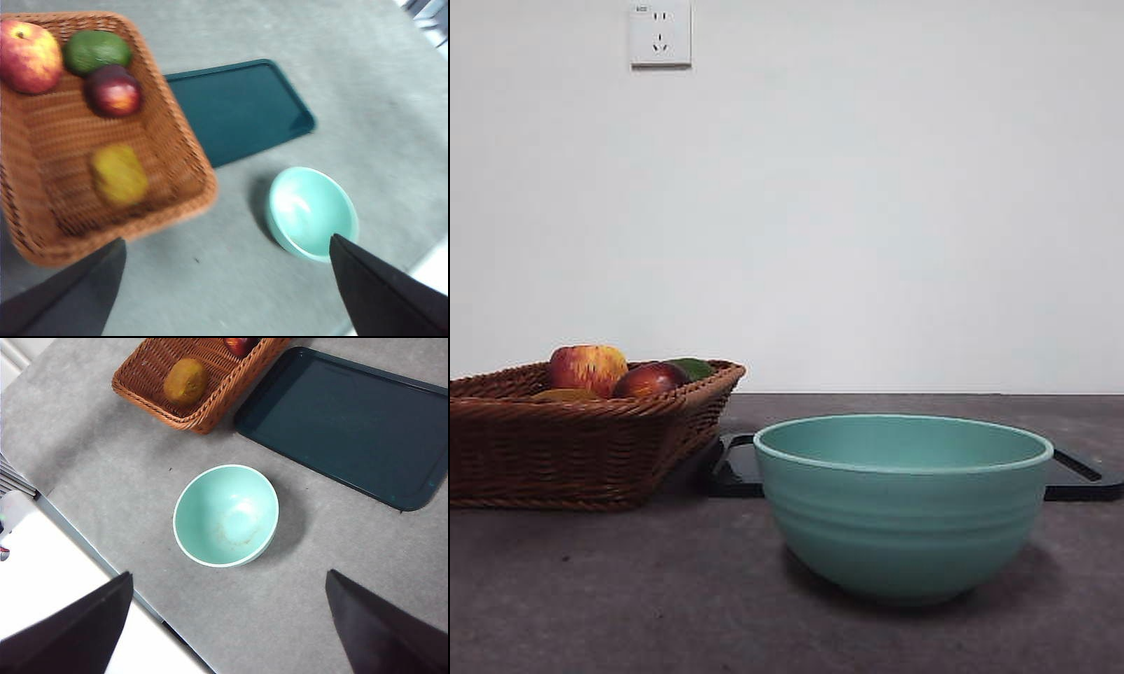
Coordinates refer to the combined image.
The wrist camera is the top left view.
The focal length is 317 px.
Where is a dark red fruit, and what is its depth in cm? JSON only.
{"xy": [113, 91], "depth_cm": 36.6}
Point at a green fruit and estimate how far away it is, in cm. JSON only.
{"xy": [96, 51], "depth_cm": 38.6}
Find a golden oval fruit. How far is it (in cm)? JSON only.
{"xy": [119, 173], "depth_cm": 32.7}
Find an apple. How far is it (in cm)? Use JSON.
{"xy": [28, 47], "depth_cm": 33.5}
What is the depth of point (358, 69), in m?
0.69
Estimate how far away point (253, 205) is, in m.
0.44
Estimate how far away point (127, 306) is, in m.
0.33
